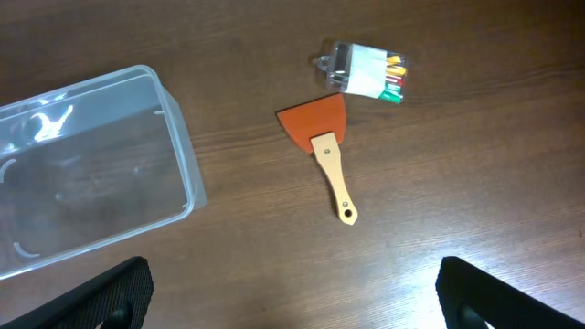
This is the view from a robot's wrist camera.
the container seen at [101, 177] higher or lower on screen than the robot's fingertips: Higher.
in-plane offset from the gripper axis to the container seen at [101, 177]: 276 millimeters left and 125 millimeters down.
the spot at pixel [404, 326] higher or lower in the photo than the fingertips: Lower.
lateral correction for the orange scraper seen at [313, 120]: Right.
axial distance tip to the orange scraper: 343 millimeters.
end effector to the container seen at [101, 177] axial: 307 millimeters.
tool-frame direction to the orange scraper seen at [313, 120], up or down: Down.
